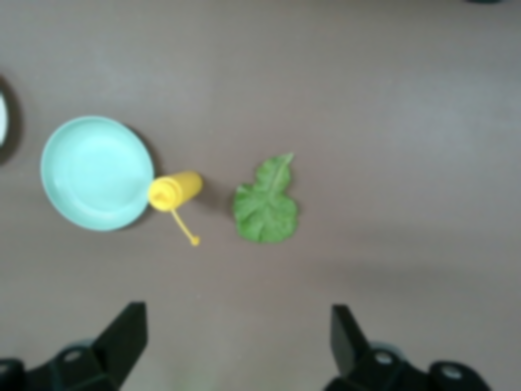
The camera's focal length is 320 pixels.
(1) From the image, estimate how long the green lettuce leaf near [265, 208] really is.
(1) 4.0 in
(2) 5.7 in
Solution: 2
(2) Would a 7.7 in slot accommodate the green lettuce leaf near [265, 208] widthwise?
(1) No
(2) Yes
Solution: 2
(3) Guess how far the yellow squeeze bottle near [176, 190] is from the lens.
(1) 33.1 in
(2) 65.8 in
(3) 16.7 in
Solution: 3
